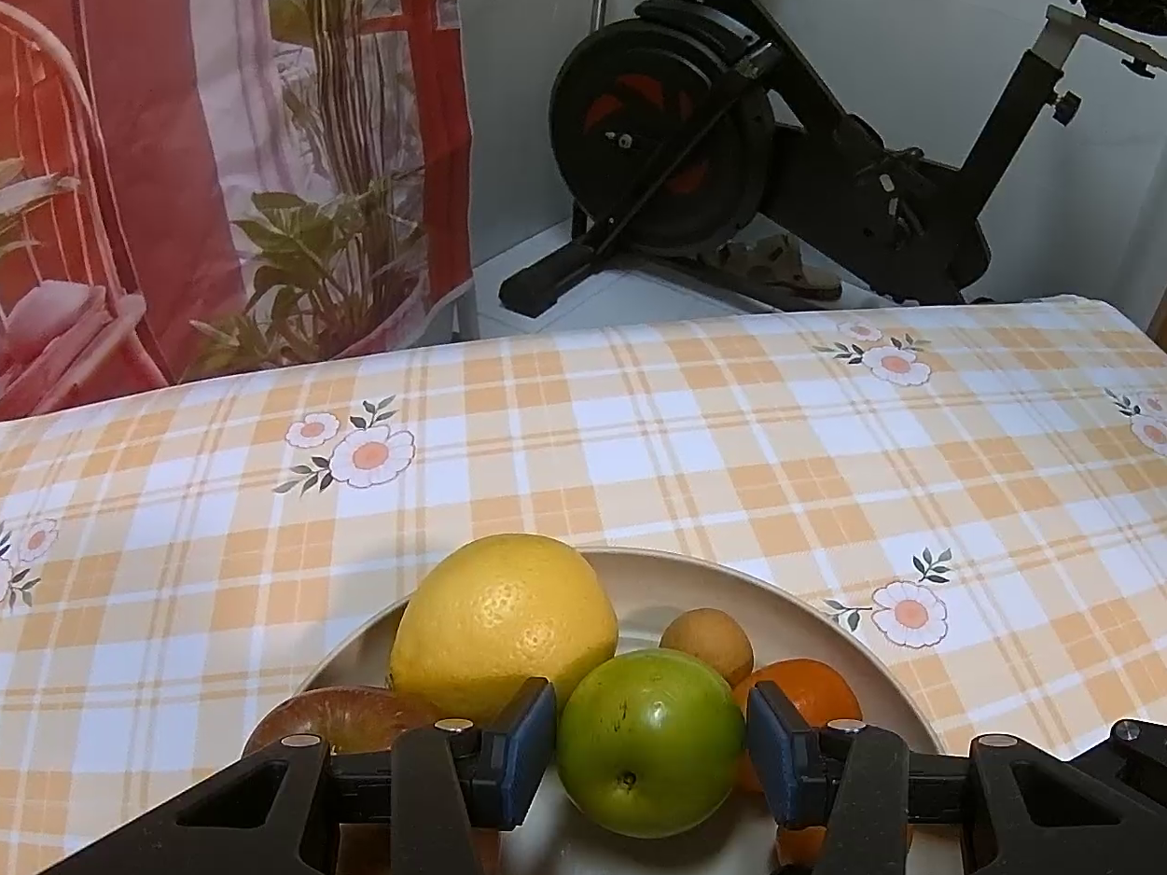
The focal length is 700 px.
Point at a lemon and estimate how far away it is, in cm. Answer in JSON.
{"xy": [513, 607], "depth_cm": 17.2}
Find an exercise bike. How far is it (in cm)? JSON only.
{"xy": [669, 140], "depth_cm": 108.5}
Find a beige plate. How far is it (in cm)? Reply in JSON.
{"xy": [560, 847], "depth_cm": 17.8}
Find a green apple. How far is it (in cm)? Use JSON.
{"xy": [653, 725], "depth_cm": 13.7}
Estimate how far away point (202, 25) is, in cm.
38.1
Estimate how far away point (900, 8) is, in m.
0.940
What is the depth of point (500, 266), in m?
1.343
